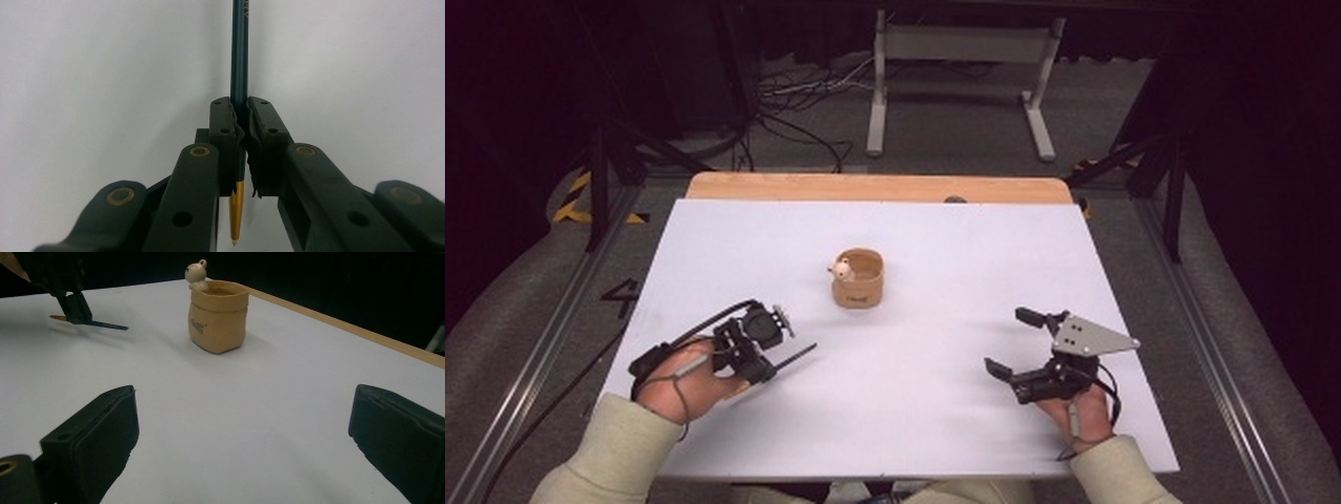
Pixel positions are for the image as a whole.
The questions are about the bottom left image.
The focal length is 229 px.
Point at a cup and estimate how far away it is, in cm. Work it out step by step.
Position in the image: (219, 315)
Edge pixels: (189, 314), (245, 319)
Size in the image = √((245 - 189)² + (319 - 314)²) = 56 px
Physical size ≈ 7.4 cm
Distance from the camera = focal length × physical size / size in the image = 229 × 7.4 / 56 = 30.3 cm
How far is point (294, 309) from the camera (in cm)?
53.7
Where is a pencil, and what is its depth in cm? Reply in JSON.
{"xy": [107, 326], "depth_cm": 33.2}
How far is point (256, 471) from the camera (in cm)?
17.0
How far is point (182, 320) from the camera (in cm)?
39.9
